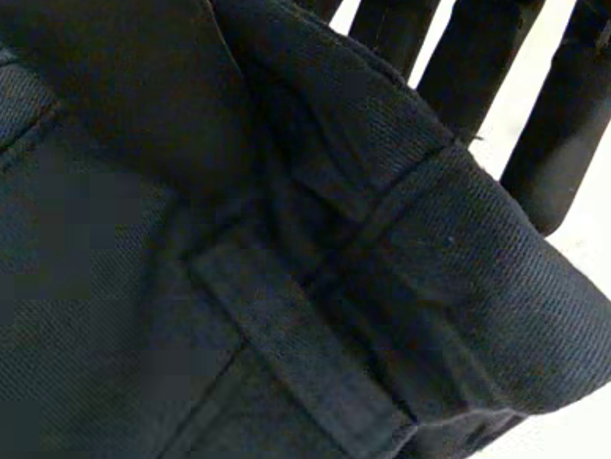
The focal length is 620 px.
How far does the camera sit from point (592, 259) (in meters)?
0.541

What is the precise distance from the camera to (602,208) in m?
0.533

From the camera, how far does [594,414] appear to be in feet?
1.586

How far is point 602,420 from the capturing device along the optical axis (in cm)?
48.2

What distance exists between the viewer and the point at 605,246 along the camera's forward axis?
1.753 feet
